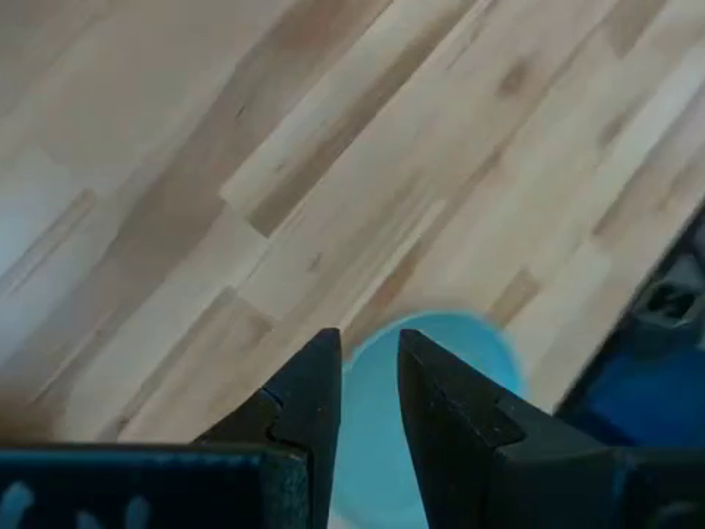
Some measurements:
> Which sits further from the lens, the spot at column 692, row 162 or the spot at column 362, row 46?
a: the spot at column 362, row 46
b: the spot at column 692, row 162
b: the spot at column 692, row 162
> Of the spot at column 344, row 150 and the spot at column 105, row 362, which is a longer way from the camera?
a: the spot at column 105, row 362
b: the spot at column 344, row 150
b: the spot at column 344, row 150
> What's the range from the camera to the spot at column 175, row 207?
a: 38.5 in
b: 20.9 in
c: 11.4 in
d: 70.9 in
c: 11.4 in
